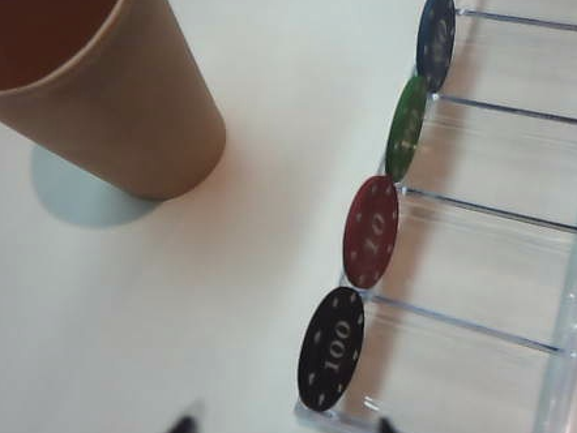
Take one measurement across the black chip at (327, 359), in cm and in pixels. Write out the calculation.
Physical span ≈ 3.7 cm
Endpoints: (312, 409), (349, 288)
Apparent span = √((349 - 312)² + (409 - 288)²) = 127 px
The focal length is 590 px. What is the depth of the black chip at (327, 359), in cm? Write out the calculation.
Depth = focal length × physical span / apparent span = 590 × 3.7 / 127 = 17.2 cm
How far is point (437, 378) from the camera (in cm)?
19.4
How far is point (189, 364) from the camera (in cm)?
21.1
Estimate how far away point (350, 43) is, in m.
0.257
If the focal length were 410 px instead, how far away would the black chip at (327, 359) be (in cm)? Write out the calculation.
Depth = focal length × physical span / apparent span = 410 × 3.7 / 127 = 11.9 cm
